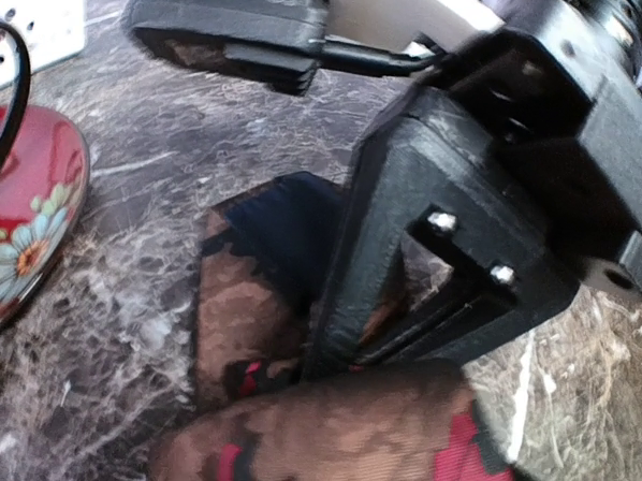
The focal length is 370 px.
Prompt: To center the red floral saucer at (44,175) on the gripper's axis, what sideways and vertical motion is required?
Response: Left 0.135 metres, then up 0.054 metres

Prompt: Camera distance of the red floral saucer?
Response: Approx. 0.131 metres

